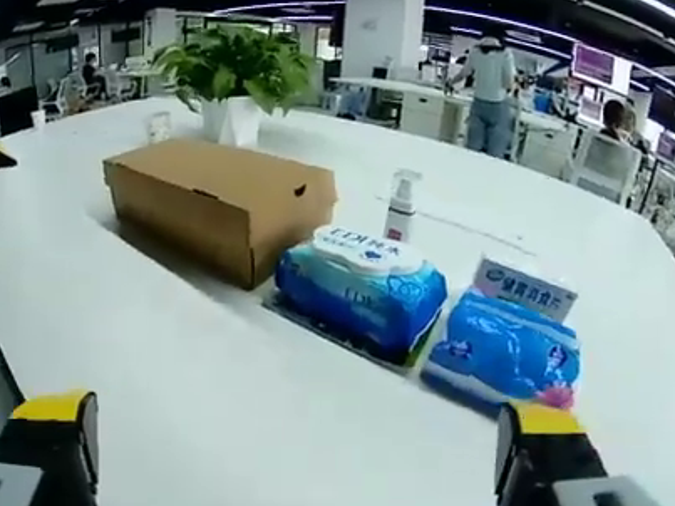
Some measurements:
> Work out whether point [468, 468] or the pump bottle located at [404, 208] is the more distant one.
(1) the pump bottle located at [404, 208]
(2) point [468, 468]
1
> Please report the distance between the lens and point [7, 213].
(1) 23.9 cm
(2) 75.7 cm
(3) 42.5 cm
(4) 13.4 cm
3
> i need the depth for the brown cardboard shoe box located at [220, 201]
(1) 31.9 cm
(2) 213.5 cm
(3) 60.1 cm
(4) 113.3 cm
1
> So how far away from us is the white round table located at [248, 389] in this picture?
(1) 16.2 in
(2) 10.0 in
2
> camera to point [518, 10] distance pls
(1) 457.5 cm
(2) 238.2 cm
1
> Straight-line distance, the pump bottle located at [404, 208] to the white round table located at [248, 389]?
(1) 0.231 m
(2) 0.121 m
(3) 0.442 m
1
